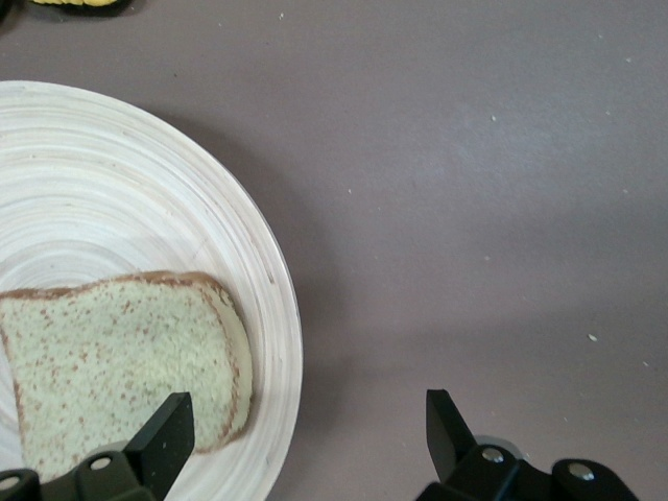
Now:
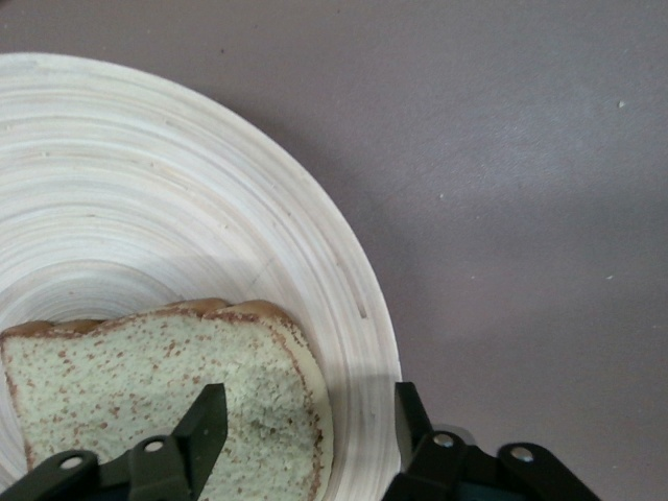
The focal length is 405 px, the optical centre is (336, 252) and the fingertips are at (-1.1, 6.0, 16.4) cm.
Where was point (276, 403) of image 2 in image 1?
[205, 348]
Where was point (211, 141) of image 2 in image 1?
[157, 147]
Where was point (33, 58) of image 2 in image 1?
[22, 84]
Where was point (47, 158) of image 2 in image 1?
[33, 159]
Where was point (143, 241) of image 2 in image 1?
[109, 225]
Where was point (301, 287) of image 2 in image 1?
[228, 260]
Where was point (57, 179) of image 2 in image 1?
[41, 175]
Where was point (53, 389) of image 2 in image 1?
[36, 339]
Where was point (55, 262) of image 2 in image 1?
[40, 241]
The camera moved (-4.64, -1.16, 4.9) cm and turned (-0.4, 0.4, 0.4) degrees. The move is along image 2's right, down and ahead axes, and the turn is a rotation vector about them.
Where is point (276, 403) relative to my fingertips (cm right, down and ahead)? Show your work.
Same point in image 1: (205, 348)
Lens distortion: small
With the camera's turn undone = (205, 348) rotated by (0.4, -0.4, -0.4) degrees = (203, 346)
Disparity in x = 203 - 276 = -73 px
Pixels from centre = 203 - 336 = -133 px
Depth = (focal length * move right - pixels from centre * move ahead) / disparity = (405 * (-4.64) - (-133) * 4.9) / (-73) = (-1879.2 - (-651.7)) / (-73) = -1227.5 / (-73) = 16.8 cm
Right of the camera = (x - centre x) * depth / focal length = (276 - 336) * 16.8 / 405 = -2.5 cm
Down from the camera = (y - centre y) * depth / focal length = (403 - 252) * 16.8 / 405 = 6.3 cm
Offset = (right, down, depth) - fingertips = (-2.5, 6.3, 16.8) - (-1.1, 6.0, 16.4) = (-1.4, 0.3, 0.4) cm
Is that point where the fingertips would close? yes
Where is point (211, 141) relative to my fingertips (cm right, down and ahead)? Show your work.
Same point in image 1: (157, 147)
Lens distortion: small
With the camera's turn undone = (157, 147) rotated by (0.4, -0.4, -0.4) degrees = (153, 145)
Disparity in x = 153 - 211 = -58 px
Pixels from centre = 153 - 336 = -183 px
Depth = (focal length * move right - pixels from centre * move ahead) / disparity = (405 * (-4.64) - (-183) * 4.9) / (-58) = (-1879.2 - (-896.7)) / (-58) = -982.5 / (-58) = 16.9 cm
Right of the camera = (x - centre x) * depth / focal length = (211 - 336) * 16.9 / 405 = -5.2 cm
Down from the camera = (y - centre y) * depth / focal length = (141 - 252) * 16.9 / 405 = -4.6 cm
Offset = (right, down, depth) - fingertips = (-5.2, -4.6, 16.9) - (-1.1, 6.0, 16.4) = (-4.1, -10.6, 0.5) cm
Is that point where the fingertips would close? no
